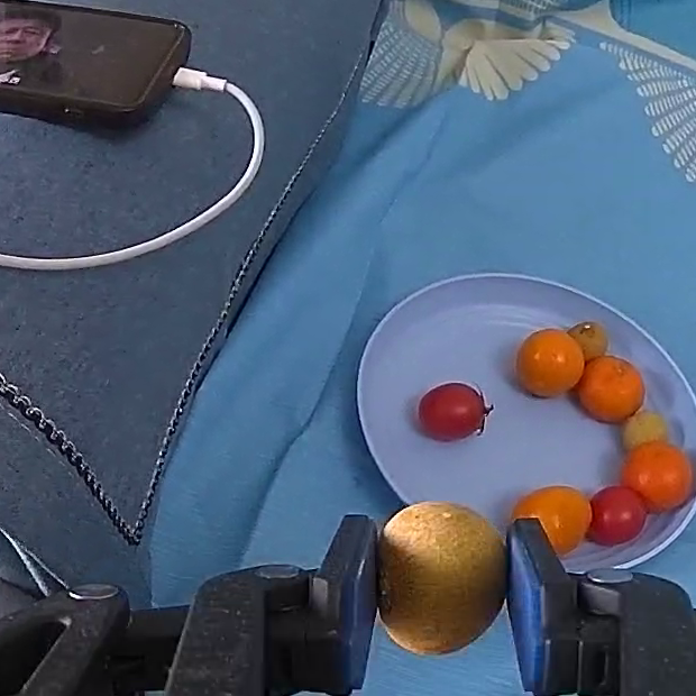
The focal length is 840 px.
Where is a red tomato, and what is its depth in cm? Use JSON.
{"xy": [454, 413], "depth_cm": 41.6}
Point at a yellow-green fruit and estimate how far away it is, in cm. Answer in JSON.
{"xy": [441, 575], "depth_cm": 12.6}
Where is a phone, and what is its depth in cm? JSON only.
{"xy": [29, 58], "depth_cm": 30.8}
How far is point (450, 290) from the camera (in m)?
0.470
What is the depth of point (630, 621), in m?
0.092
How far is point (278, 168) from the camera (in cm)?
45.8
